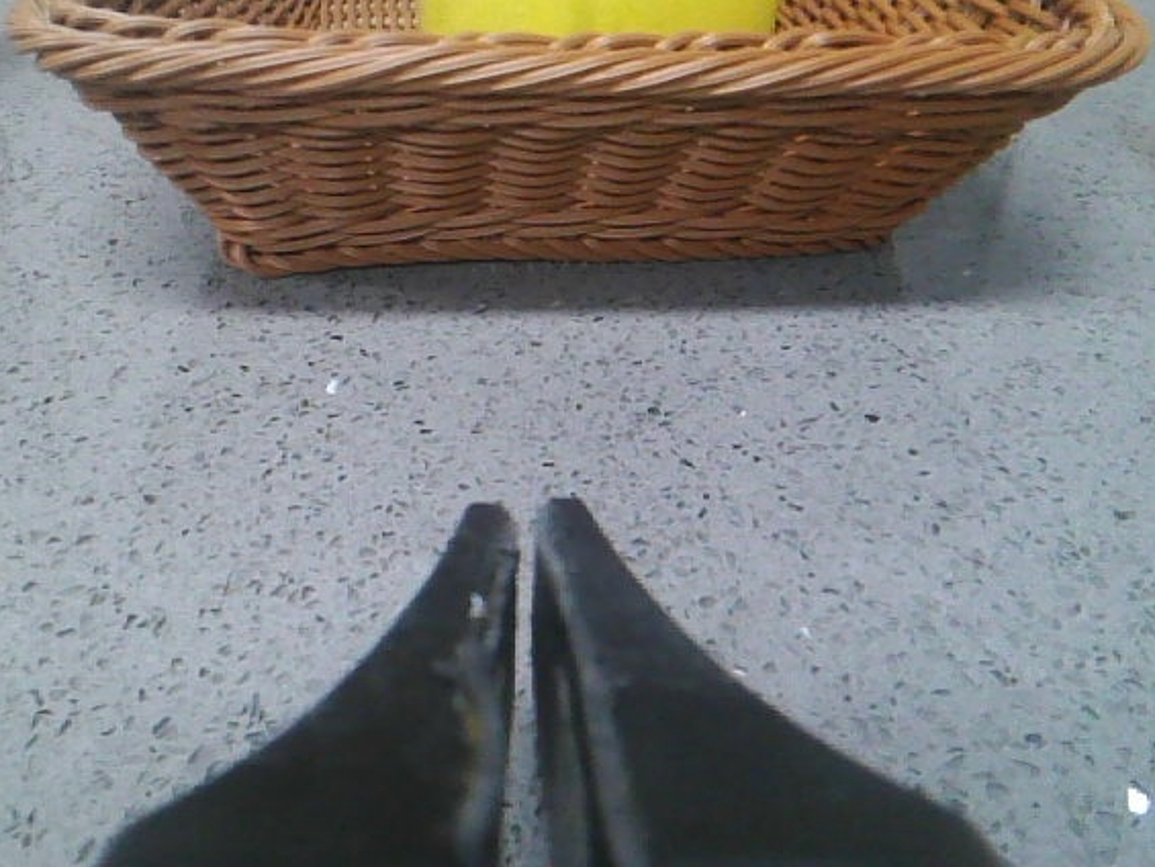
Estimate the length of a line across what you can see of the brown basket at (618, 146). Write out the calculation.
Real size ≈ 20.2 cm
Edge pixels: (72, 80), (1104, 80)
Size in pixels = 1104 - 72 = 1032 px
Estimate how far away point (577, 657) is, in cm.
7.7
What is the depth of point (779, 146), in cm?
21.9
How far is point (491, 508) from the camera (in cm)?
10.6
